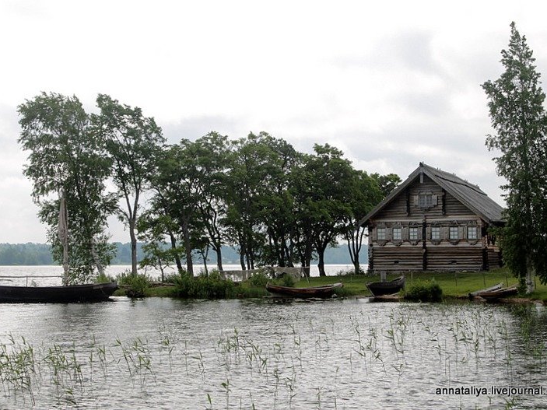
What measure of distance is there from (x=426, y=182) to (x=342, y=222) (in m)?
13.2

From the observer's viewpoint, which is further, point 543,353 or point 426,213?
point 426,213

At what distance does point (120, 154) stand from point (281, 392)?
152 ft

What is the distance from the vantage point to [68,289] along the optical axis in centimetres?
5174

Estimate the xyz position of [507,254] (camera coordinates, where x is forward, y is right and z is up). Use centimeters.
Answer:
(4113, 1391, -291)

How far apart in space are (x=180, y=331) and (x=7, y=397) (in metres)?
12.6

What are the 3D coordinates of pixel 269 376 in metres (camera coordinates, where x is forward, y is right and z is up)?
(19.98, -0.11, -4.97)

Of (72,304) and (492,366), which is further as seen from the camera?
(72,304)

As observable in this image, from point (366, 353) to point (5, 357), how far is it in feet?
38.4

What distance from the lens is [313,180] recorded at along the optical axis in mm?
66636

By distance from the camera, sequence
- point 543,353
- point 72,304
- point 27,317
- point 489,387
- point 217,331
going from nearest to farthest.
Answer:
point 489,387 < point 543,353 < point 217,331 < point 27,317 < point 72,304

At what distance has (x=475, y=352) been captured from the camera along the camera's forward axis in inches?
882

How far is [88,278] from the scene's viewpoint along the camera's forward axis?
61.2m

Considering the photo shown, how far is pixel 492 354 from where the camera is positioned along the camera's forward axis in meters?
22.6

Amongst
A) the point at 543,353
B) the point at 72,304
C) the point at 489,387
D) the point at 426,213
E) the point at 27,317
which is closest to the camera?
the point at 489,387

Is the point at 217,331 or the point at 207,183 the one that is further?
the point at 207,183

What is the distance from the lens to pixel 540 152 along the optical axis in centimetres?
4042

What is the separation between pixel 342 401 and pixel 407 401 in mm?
1567

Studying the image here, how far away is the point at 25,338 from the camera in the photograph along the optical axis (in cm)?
2914

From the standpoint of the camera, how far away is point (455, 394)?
1747 centimetres

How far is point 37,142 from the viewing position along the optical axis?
59381 millimetres

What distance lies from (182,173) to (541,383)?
154ft

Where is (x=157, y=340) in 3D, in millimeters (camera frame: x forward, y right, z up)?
(27331, -4582, -5351)
